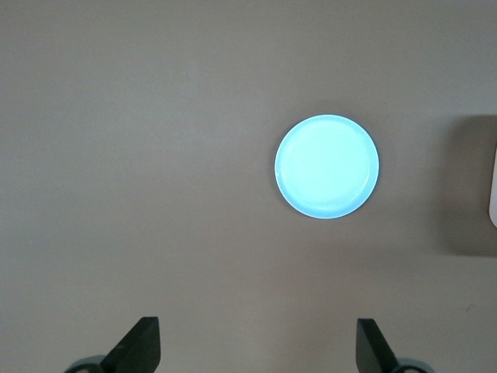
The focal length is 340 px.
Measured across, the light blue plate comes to 18.4 centimeters.
